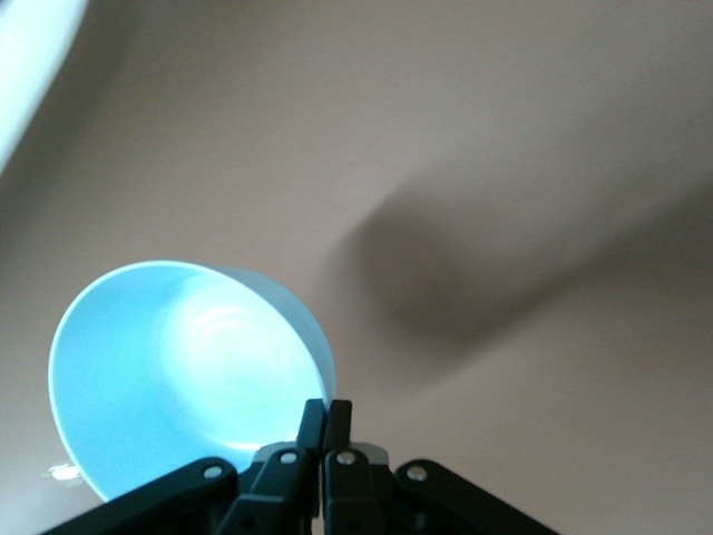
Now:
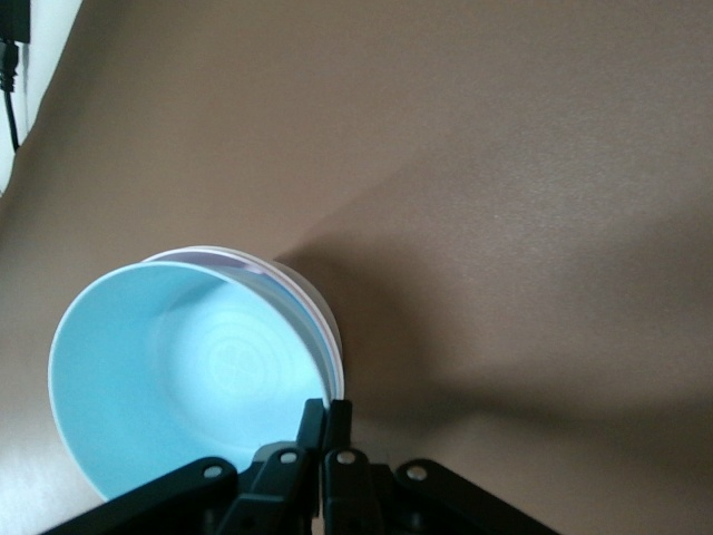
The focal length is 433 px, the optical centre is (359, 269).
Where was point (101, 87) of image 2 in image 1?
[44, 233]
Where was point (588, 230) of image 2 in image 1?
[405, 330]
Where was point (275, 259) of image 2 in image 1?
hidden
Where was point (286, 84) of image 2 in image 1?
[218, 246]
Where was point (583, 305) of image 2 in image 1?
[410, 365]
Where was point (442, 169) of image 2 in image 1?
[328, 300]
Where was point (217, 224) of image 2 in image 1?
hidden
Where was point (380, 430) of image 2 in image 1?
hidden
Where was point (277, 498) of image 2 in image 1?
on the gripper
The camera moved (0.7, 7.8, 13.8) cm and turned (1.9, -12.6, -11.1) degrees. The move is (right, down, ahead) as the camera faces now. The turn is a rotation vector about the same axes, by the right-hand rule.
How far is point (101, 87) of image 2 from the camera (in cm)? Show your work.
Match in image 1: (44, 233)
Lens distortion: small
Corrected for the turn = (44, 233) rotated by (-1.9, 12.6, 11.1) degrees = (181, 207)
Parallax in y = 207 − 87 = 120 px
Pixels from centre = 207 − 269 = -62 px
Depth = (focal length × move down − pixels from centre × move ahead) ÷ parallax = (433 × 7.8 − (-62) × 13.8) ÷ 120 = (3377.4 − (-855.6)) ÷ 120 = 4233 ÷ 120 = 35.3 cm
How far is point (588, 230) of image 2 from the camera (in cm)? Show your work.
Match in image 1: (405, 330)
Lens distortion: small
Corrected for the turn = (405, 330) rotated by (-1.9, 12.6, 11.1) degrees = (490, 366)
Parallax in y = 366 − 230 = 136 px
Pixels from centre = 366 − 269 = 97 px
Depth = (focal length × move down − pixels from centre × move ahead) ÷ parallax = (433 × 7.8 − 97 × 13.8) ÷ 136 = (3377.4 − 1338.6) ÷ 136 = 2038.8 ÷ 136 = 15.0 cm
